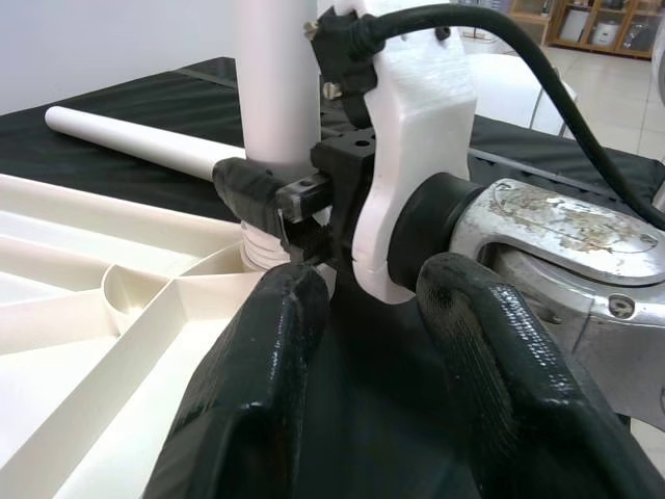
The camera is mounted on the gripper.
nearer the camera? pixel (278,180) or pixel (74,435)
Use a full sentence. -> The nearer to the camera, of pixel (278,180) and pixel (74,435), is pixel (74,435).
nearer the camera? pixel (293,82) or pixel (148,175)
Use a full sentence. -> The nearer to the camera, of pixel (293,82) and pixel (148,175), is pixel (293,82).
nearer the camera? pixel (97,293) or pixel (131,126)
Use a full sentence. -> The nearer to the camera, of pixel (97,293) and pixel (131,126), is pixel (97,293).
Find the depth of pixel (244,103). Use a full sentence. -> Pixel (244,103) is at a depth of 7.9 in.
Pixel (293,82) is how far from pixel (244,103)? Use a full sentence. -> Taking depth into account, pixel (244,103) and pixel (293,82) are 1.1 in apart.
